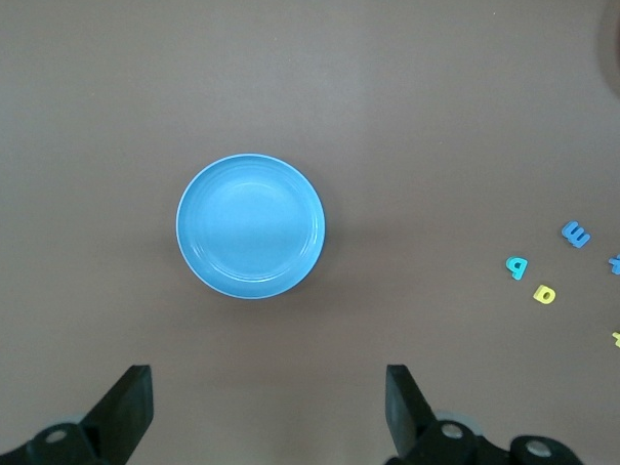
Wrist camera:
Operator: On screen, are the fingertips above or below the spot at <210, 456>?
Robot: Above
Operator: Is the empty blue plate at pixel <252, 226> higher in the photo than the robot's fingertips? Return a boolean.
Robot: True
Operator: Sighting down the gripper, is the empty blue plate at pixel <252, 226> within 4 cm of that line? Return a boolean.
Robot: False
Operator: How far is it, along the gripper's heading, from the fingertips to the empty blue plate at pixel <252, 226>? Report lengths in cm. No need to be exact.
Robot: 39 cm
